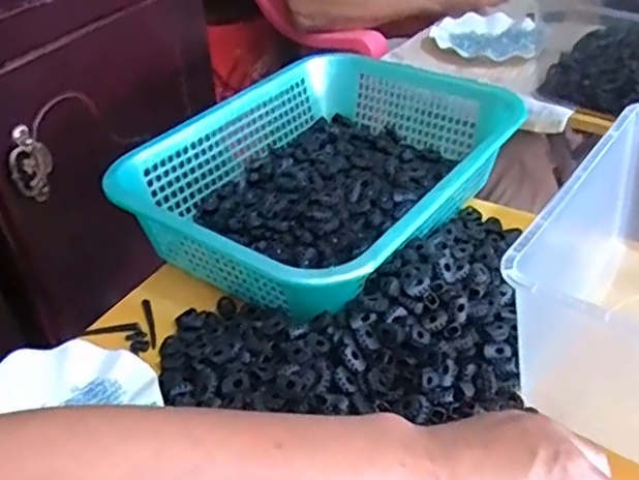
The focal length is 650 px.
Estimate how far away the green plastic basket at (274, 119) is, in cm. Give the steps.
Edge pixels: (171, 263), (496, 85)
Physical span: about 39.7 cm
Span in the image = sqrt((496 - 171)^2 + (263 - 85)^2) = 371 px
Distance from the camera = focal length * physical span / span in the image = 650 * 39.7 / 371 = 69.6 cm
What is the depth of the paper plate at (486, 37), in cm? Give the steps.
Edge pixels: (429, 36), (542, 36)
Physical span: about 18.4 cm
Span in the image = 542 - 429 = 113 px
Distance from the camera = focal length * physical span / span in the image = 650 * 18.4 / 113 = 105.8 cm
